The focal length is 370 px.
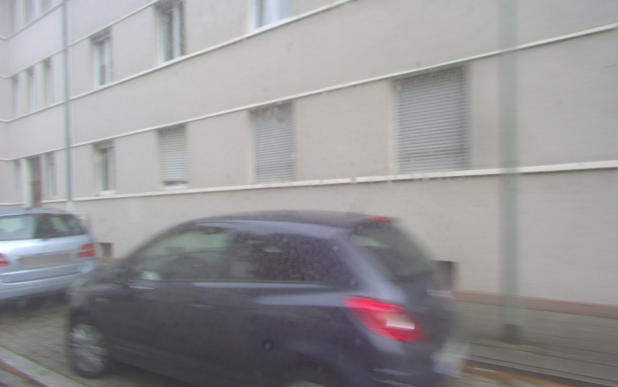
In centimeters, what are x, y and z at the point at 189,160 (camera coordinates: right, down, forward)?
(-277, -72, 879)

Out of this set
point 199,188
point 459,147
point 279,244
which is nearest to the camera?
point 279,244

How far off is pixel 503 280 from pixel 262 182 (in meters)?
4.77

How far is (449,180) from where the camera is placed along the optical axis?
17.9 feet

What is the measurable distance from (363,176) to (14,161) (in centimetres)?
1468

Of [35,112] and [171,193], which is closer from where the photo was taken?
[171,193]

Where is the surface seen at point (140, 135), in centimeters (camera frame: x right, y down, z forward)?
(-438, -144, 992)

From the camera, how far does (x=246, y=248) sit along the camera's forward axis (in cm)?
269

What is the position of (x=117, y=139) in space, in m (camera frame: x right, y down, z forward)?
(-5.27, -1.41, 10.55)

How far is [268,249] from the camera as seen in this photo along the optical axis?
2.59 metres

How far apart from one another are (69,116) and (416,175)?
11.2 m

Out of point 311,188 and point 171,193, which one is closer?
point 311,188

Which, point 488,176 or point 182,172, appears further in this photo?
point 182,172

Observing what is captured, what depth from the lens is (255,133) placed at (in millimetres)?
7803

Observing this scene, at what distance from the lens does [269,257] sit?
3039 mm

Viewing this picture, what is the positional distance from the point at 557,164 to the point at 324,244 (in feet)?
13.1

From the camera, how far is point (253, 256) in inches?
111

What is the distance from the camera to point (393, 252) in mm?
3220

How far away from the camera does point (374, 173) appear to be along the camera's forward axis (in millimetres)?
6135

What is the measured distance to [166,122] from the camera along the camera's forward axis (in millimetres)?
9316

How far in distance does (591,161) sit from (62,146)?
13.9 metres

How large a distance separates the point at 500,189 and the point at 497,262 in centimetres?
97

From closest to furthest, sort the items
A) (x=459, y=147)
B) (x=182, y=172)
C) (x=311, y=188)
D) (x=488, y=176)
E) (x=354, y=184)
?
(x=488, y=176) → (x=459, y=147) → (x=354, y=184) → (x=311, y=188) → (x=182, y=172)
